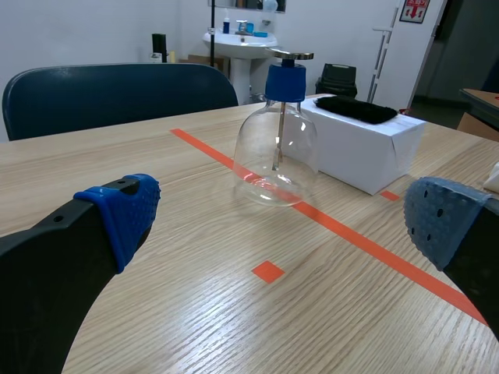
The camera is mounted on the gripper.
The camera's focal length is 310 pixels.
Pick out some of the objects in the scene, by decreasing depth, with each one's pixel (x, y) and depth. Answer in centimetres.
1. cardboard box: [219, 64]; 226.7 cm
2. silver faucet: [242, 30]; 221.7 cm
3. blue bottle: [226, 24]; 218.1 cm
4. white sink: [241, 49]; 205.5 cm
5. cardboard box: [468, 124]; 103.9 cm
6. dark blue chair: [44, 101]; 46.5 cm
7. black brush: [369, 113]; 38.8 cm
8. white box: [367, 157]; 36.3 cm
9. clear glass bottle: [276, 157]; 30.3 cm

